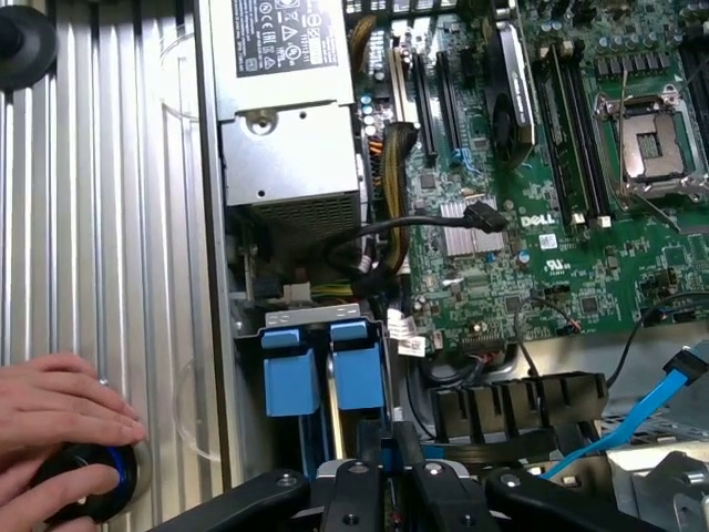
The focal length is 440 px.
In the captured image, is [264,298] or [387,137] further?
[387,137]

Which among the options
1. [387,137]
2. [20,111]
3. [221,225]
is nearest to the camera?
[221,225]

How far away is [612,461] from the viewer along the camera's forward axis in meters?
0.243

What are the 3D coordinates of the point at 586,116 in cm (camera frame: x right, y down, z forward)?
(19.0, -12.6, 35.2)

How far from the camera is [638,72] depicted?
1.190ft

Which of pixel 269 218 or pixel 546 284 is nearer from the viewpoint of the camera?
pixel 269 218

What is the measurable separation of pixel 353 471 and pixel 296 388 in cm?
9.6

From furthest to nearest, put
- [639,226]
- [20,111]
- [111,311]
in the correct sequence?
[20,111] → [111,311] → [639,226]

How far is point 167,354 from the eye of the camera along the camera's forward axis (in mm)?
365

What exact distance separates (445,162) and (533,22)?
0.495 feet

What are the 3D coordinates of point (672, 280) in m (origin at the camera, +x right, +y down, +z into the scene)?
(0.241, 0.007, 0.325)

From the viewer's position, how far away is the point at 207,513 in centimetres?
8.9

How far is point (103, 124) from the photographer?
400 millimetres

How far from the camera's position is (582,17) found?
367 millimetres

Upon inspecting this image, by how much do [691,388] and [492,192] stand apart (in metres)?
0.188

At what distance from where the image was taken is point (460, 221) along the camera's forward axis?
0.262 meters

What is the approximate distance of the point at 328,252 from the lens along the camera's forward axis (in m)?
0.289

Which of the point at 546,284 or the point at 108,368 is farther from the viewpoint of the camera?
the point at 108,368

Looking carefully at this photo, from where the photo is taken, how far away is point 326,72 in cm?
21.1

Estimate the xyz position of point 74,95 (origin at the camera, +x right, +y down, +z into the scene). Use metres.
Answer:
(-0.262, -0.165, 0.405)

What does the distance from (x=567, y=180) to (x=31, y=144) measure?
0.471m

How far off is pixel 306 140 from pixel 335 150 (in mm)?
15

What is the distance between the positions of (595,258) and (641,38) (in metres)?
0.200
